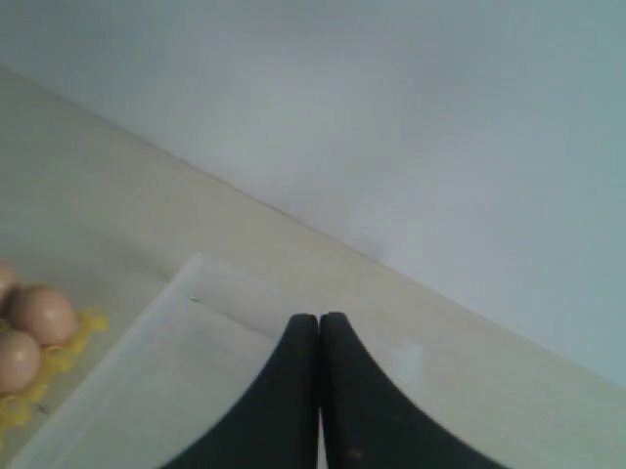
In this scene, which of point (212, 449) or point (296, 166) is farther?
point (296, 166)

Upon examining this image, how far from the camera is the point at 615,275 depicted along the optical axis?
1.785 ft

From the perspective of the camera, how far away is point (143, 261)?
20.93 inches

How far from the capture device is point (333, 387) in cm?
8.6

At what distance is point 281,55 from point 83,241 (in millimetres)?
294

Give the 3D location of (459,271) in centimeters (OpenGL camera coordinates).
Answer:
(18.9, -7.1, -61.9)

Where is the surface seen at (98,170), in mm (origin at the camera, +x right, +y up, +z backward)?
(-272, 58, -621)

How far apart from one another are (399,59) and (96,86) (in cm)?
41.1

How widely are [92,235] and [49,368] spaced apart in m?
0.200

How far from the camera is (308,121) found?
564 mm

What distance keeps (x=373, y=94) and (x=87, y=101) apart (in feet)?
1.332

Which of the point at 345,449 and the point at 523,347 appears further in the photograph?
the point at 523,347

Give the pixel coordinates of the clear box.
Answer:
[148, 371]

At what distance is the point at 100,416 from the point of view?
39.0cm

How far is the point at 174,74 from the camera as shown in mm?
595

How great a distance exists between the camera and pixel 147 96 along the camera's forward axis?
63.0 cm

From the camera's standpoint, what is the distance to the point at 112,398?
15.91 inches

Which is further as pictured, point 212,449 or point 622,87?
point 622,87
